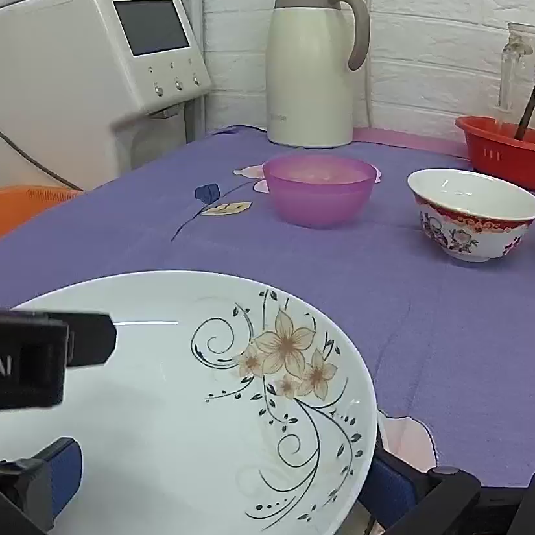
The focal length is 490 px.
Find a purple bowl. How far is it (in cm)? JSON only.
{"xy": [319, 189], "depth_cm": 37.1}
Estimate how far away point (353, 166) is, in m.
0.423
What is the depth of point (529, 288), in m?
0.304
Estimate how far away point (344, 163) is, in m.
0.431
